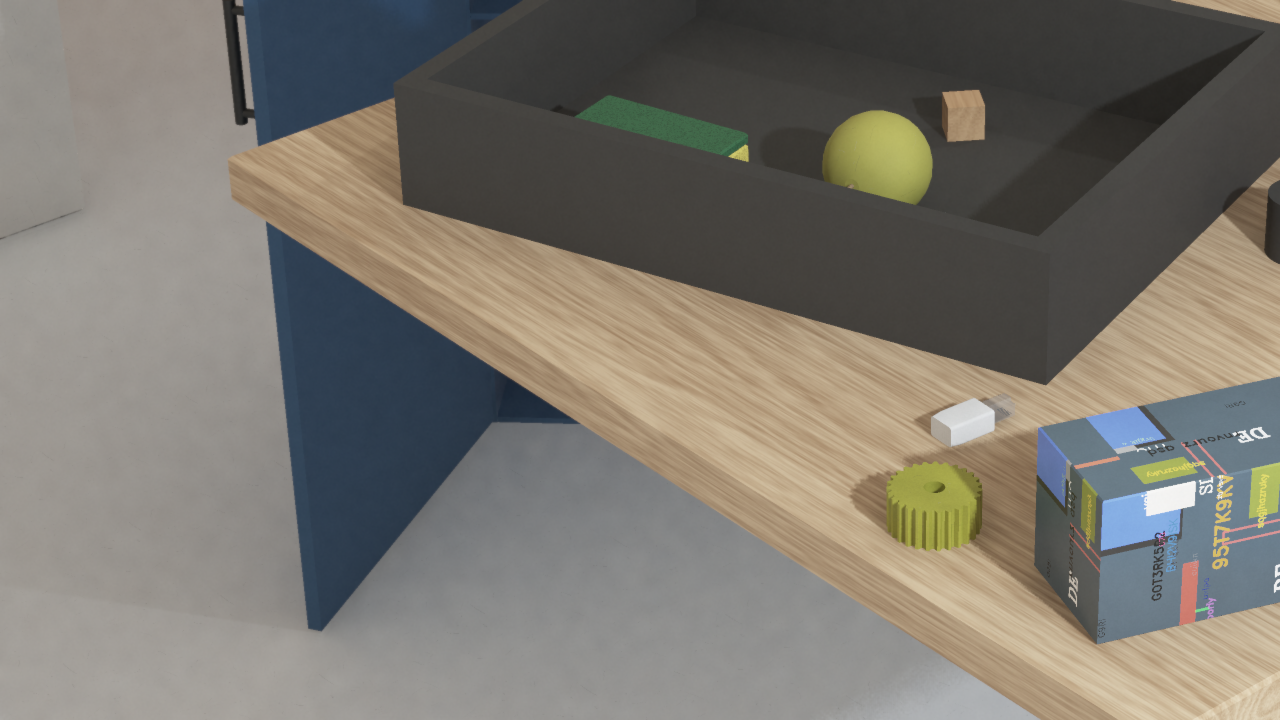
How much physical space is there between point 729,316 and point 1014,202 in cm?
19.4

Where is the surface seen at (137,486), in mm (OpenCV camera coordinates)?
(-497, 125, 3314)

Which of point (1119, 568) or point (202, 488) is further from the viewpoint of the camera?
point (202, 488)

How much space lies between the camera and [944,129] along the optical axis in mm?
1916

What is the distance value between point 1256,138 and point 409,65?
1.348m

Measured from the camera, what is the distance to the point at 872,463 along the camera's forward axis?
63.75 inches

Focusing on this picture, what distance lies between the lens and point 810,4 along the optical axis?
2.015 meters

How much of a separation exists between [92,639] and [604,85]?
1.274 metres

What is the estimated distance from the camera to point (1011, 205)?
1.837 m

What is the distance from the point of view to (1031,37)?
1.937m

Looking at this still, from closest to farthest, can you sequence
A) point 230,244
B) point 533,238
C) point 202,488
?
1. point 533,238
2. point 202,488
3. point 230,244

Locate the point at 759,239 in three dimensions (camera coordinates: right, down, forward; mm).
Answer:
(62, -62, 1737)

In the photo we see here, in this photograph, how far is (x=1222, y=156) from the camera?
5.922ft

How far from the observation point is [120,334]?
3.579 meters

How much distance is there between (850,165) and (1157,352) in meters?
0.204

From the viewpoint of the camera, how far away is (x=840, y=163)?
180.0 cm

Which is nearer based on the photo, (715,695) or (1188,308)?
(1188,308)
